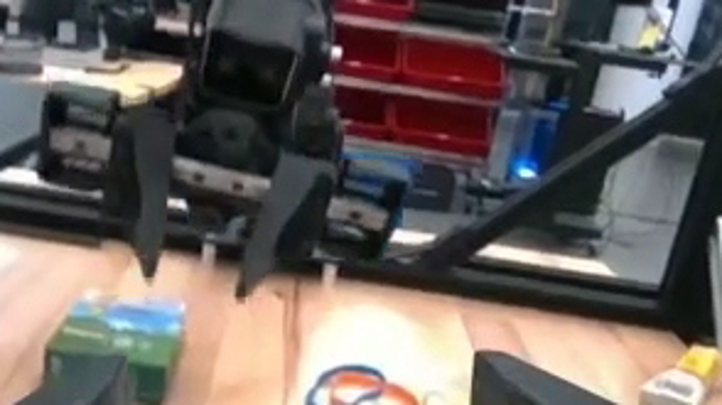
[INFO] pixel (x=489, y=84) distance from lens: 3970 millimeters
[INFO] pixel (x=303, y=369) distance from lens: 530 millimeters
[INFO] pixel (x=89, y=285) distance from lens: 593 millimeters
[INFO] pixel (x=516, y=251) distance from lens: 849 millimeters
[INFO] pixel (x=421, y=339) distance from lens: 615 millimeters
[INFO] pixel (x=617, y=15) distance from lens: 4166 millimeters
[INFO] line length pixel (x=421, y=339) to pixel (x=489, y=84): 3462 millimeters
